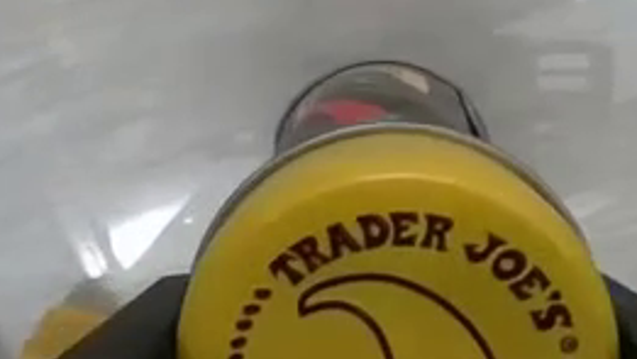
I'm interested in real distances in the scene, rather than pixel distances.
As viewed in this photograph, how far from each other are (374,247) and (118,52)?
0.128 meters

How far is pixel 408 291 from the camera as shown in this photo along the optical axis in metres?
0.075

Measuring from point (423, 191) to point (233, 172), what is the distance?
12.0cm

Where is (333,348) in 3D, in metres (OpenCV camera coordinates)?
(0.001, 0.016, 0.077)

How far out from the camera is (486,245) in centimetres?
7.4

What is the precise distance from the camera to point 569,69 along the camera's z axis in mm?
178

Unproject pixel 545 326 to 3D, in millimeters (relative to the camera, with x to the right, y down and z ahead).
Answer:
(22, 14, 76)

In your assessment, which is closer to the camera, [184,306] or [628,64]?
[184,306]

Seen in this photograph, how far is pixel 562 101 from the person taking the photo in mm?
179

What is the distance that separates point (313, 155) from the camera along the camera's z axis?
7.8 cm

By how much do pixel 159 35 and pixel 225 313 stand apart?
0.393 feet

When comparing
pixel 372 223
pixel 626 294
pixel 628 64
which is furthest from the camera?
pixel 628 64

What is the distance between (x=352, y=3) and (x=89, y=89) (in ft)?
0.216

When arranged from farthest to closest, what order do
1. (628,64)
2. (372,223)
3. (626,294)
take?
1. (628,64)
2. (626,294)
3. (372,223)

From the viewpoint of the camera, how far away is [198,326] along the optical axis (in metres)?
0.078

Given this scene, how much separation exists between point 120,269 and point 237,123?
0.158 feet

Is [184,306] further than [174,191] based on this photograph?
No

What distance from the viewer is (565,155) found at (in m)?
0.182

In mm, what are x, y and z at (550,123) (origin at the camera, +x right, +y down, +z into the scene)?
(53, -13, 181)

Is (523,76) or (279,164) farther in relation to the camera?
(523,76)

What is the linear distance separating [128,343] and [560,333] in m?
0.043

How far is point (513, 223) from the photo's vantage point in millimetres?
73

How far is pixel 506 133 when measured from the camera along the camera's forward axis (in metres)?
0.182
